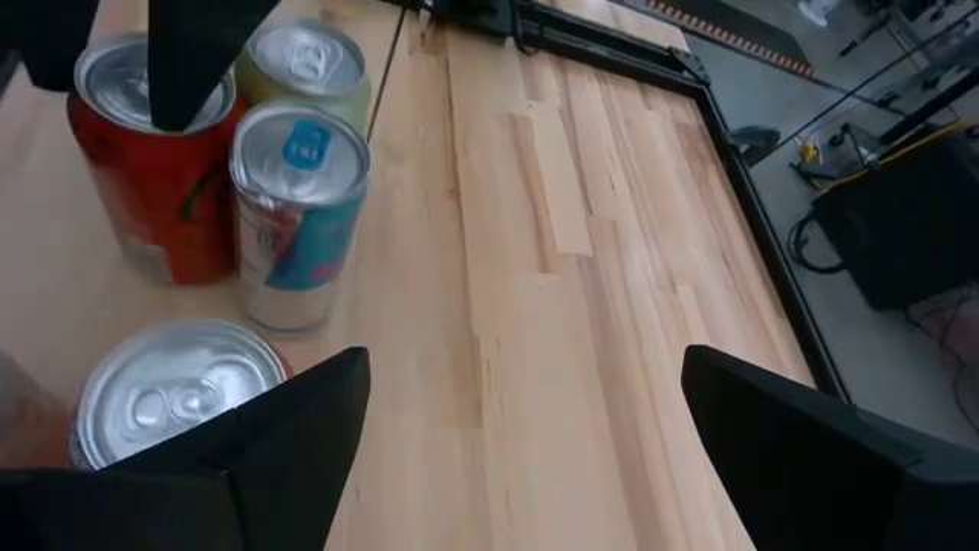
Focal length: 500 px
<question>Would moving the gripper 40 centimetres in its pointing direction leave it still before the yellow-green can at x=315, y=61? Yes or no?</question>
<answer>No</answer>
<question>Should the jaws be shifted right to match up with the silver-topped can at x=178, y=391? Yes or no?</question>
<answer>No</answer>
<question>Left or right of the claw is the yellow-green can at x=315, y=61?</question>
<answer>Left</answer>
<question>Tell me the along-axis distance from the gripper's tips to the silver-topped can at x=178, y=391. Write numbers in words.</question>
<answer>Three centimetres</answer>
